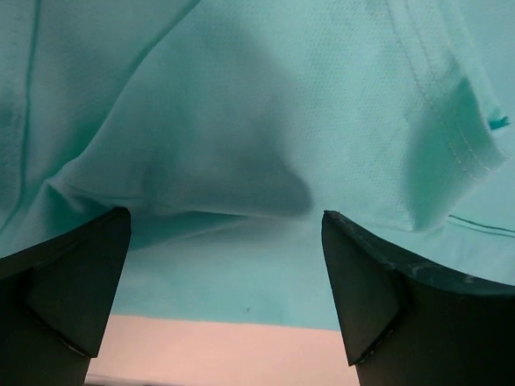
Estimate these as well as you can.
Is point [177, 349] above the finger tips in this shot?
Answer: no
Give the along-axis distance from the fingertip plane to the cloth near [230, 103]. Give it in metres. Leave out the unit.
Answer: 0.02
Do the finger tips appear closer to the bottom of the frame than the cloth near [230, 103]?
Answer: yes
